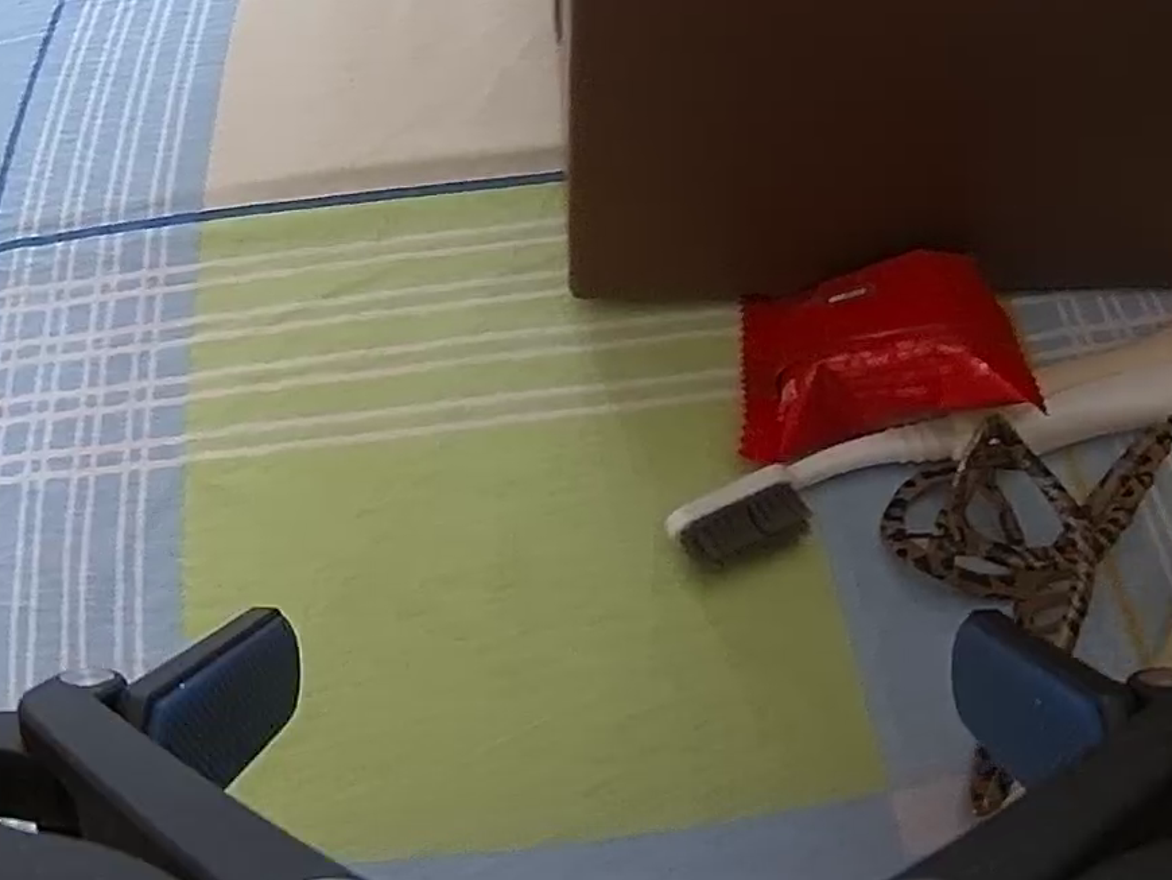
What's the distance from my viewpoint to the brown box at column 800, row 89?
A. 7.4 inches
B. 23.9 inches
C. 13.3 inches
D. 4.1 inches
A.
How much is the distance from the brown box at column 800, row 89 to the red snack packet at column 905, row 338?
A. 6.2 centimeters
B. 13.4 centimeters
A.
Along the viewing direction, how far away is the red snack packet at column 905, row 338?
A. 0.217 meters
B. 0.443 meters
A.
